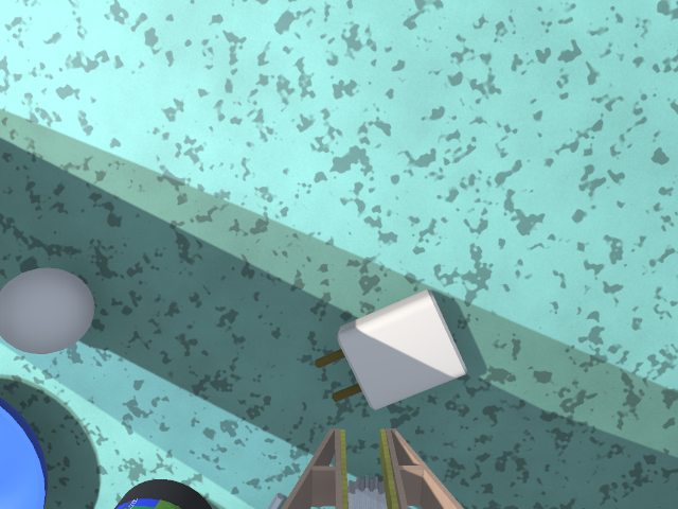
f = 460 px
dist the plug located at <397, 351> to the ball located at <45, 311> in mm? Straight line: 154 mm.
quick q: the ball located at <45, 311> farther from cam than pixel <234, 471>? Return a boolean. False
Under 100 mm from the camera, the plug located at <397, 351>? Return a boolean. False
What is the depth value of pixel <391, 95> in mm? I'd say 206 mm.
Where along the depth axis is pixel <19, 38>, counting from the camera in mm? 214 mm from the camera.
